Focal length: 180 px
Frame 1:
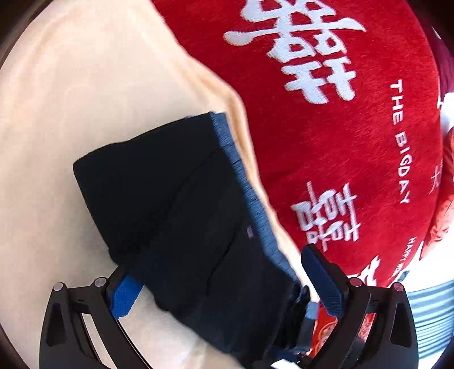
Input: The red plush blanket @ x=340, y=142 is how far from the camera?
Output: 251 mm
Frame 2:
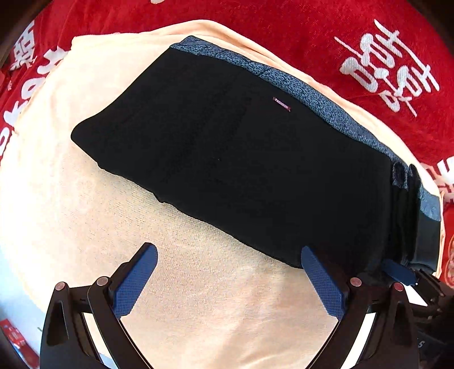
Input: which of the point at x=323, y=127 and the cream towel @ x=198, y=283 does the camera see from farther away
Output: the point at x=323, y=127
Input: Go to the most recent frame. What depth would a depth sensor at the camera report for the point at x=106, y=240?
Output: 126 mm
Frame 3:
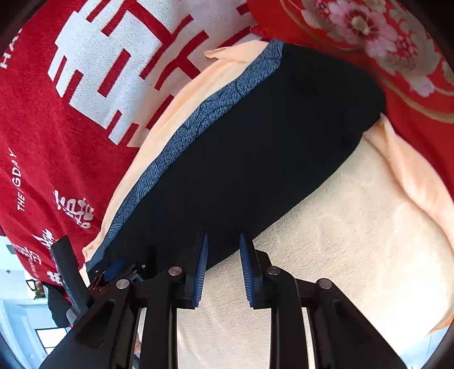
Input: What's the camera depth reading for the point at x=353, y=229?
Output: 100 mm
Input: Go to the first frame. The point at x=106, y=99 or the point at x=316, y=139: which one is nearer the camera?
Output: the point at x=106, y=99
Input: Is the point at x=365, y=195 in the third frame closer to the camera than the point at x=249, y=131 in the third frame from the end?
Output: yep
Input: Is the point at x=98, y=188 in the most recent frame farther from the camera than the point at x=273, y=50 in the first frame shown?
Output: yep
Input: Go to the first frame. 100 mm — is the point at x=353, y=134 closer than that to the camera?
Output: nope
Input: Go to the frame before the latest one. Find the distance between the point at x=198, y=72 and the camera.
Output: 144 mm
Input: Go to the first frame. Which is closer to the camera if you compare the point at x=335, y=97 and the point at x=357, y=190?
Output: the point at x=335, y=97
